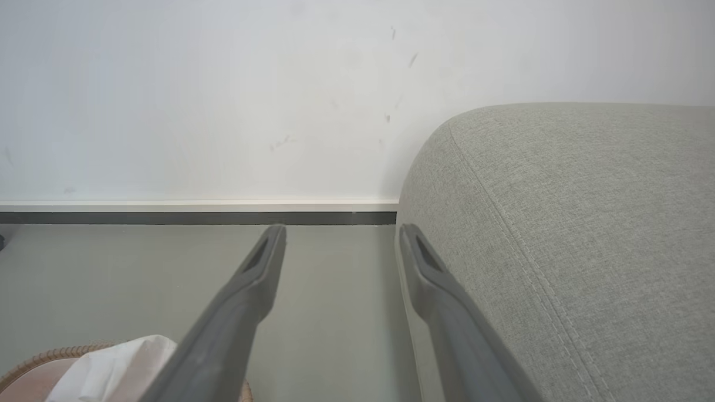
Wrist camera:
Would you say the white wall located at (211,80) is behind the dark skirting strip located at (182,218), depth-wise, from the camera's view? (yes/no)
no

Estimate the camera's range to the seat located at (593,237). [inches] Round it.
7

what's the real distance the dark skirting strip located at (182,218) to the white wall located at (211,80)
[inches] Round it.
13

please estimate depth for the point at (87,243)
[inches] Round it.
23

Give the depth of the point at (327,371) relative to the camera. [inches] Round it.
16

